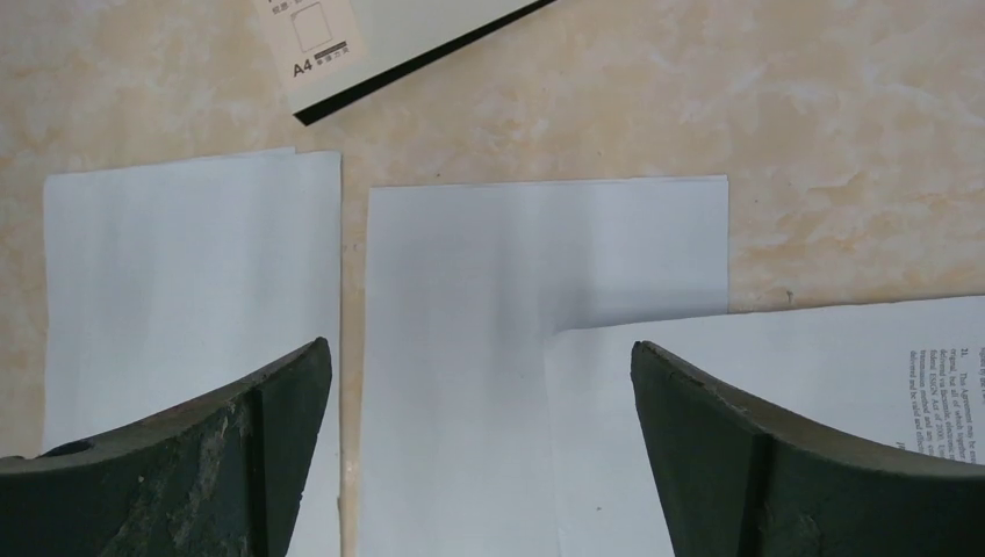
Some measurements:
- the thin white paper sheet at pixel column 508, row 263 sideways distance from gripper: Right 0.5in
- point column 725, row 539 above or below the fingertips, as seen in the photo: Below
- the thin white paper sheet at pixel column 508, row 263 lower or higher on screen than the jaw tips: Higher
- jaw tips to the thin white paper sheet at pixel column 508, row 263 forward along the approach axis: 4.7in
